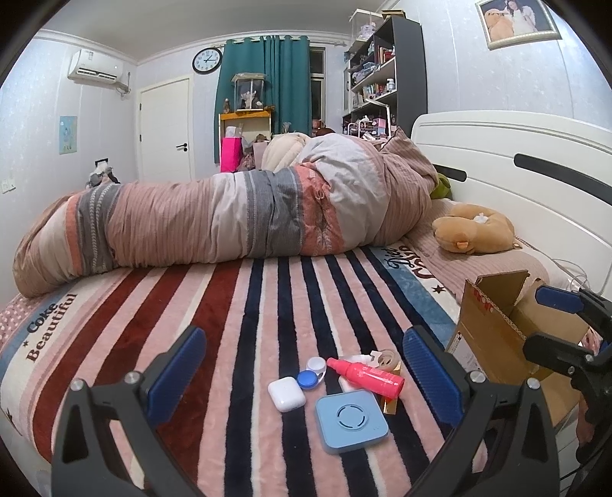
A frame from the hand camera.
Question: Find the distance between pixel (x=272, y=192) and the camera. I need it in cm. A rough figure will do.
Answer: 62

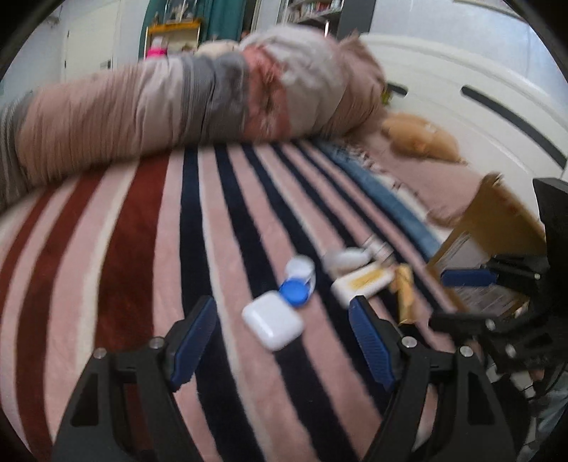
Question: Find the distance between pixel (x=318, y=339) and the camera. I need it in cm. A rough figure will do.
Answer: 19

